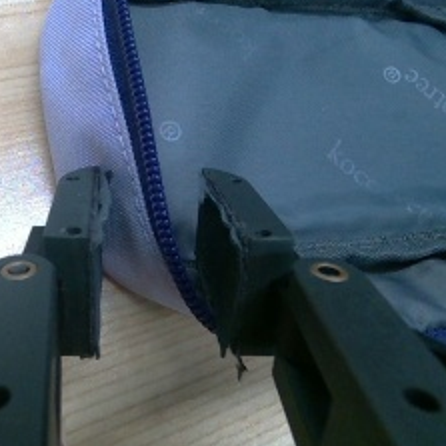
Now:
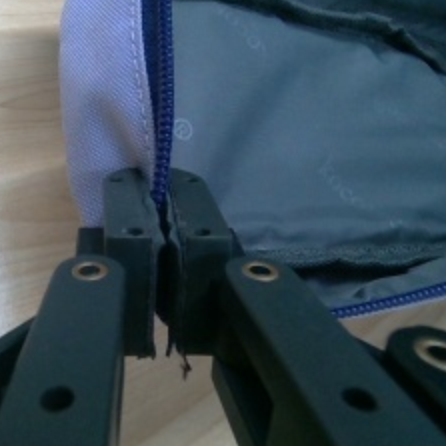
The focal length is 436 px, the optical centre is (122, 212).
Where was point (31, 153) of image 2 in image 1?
hidden
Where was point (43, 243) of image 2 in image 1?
hidden
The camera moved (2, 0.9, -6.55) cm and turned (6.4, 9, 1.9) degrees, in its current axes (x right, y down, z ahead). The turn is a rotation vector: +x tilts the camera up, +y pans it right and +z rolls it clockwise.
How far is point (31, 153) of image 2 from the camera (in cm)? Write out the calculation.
Match in image 1: hidden, so can't triangulate
Depth ≈ 20.0 cm
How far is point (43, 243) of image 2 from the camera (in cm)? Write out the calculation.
Match in image 1: hidden, so can't triangulate
Depth ≈ 18.3 cm
